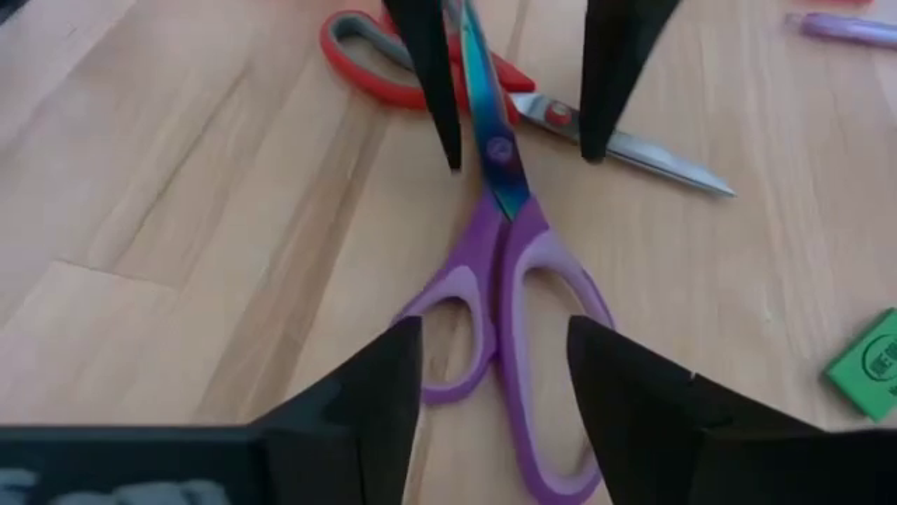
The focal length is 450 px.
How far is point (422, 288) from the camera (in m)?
0.161
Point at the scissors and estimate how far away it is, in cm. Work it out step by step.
Location: (509, 244)
Edge pixels: (407, 303), (557, 236)
Size in the image = sqrt((557 - 407)**2 + (303 - 236)**2) = 164 px
True size ~ 5.8 cm
Distance from the camera = focal length * true size / size in the image = 450 * 5.8 / 164 = 15.9 cm
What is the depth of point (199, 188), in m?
0.173
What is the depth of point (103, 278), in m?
0.153
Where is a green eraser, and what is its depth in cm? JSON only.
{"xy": [861, 371], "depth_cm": 15.2}
